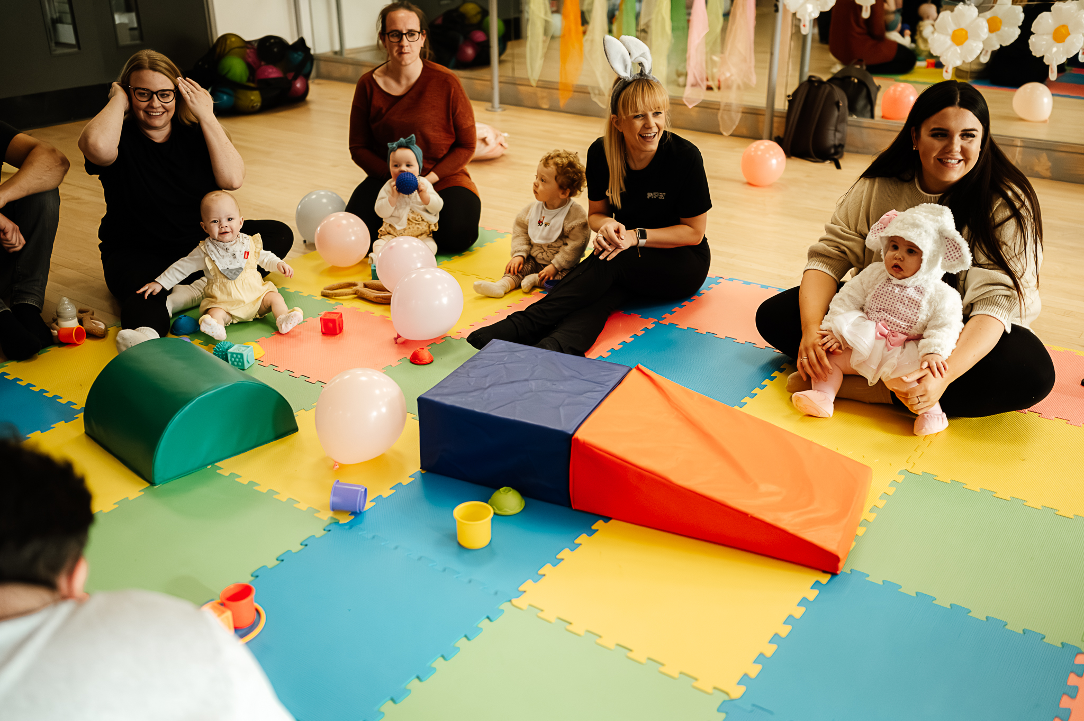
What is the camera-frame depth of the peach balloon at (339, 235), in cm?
388.1
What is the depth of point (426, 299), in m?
3.15
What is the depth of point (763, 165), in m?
5.11
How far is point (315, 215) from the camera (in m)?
4.24
